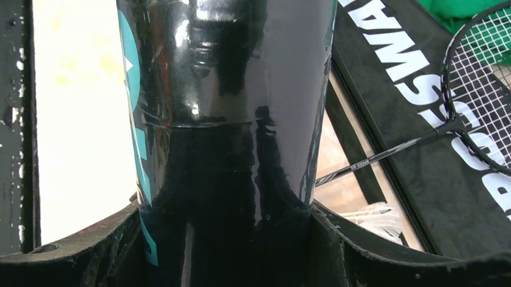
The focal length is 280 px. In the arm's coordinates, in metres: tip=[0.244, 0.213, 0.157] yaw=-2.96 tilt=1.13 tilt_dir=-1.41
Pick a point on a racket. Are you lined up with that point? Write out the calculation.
Racket: pixel (476, 74)
Going straight down, the gripper lands at: (228, 196)
Offset right in the picture ≈ 0.277 m
Offset up in the picture ≈ 0.153 m
Picture right, in the arm's axes = (cos(yaw), sin(yaw)) = (cos(-2.96), sin(-2.96)) = (-0.984, -0.181)
Picture up, in the arm's axes = (-sin(yaw), cos(yaw)) = (0.181, -0.984)
Move = offset right * picture right + offset up * picture up = 0.277 * (-0.984, -0.181) + 0.153 * (0.181, -0.984) = (-0.245, -0.201) m
Goal = tip + move = (0.244, 0.213) + (-0.245, -0.201) = (-0.001, 0.012) m
Distance to move = sqrt((-0.245)^2 + (-0.201)^2) = 0.317 m
Lined up (within 0.02 m)? 0.317 >= 0.02, so no
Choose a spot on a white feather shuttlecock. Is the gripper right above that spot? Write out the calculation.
White feather shuttlecock: pixel (378, 216)
Going straight down, the gripper lands at: (228, 196)
Offset right in the picture ≈ 0.141 m
Offset up in the picture ≈ -0.002 m
Picture right, in the arm's axes = (cos(yaw), sin(yaw)) = (cos(-2.96), sin(-2.96)) = (-0.984, -0.181)
Picture up, in the arm's axes = (-sin(yaw), cos(yaw)) = (0.181, -0.984)
Move = offset right * picture right + offset up * picture up = 0.141 * (-0.984, -0.181) + (-0.002) * (0.181, -0.984) = (-0.139, -0.024) m
Goal = tip + move = (0.244, 0.213) + (-0.139, -0.024) = (0.105, 0.189) m
Distance to move = sqrt((-0.139)^2 + (-0.024)^2) = 0.141 m
Lined up (within 0.02 m)? 0.141 >= 0.02, so no
